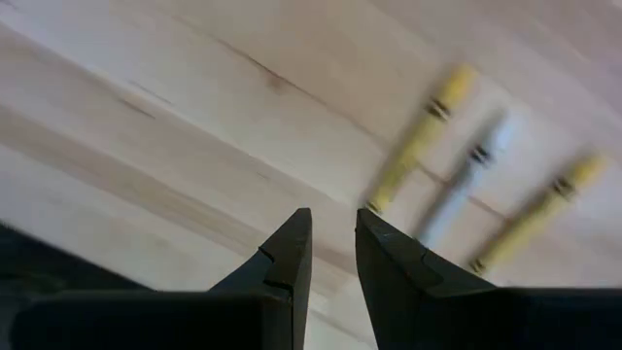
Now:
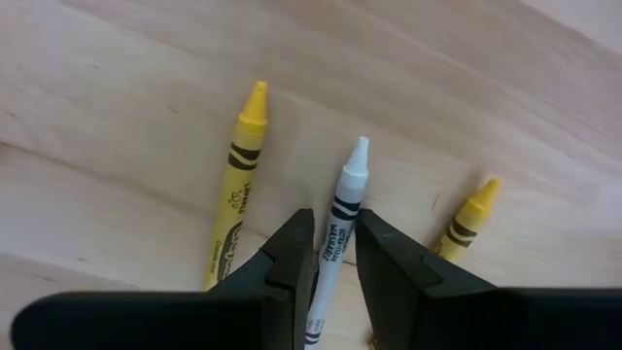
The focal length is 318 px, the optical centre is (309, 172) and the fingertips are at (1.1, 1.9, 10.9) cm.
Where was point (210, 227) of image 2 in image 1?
[389, 158]
